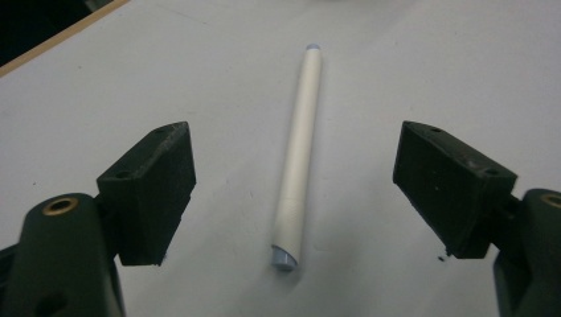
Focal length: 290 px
**Question:** For my lab report, what is the width of the pen seen at (298, 159)? Tell me briefly.
**Answer:** Looks like 0.5 in.

**Question:** the depth at the pen seen at (298, 159)? Tell me briefly.
**Answer:** Maybe 6.0 in.

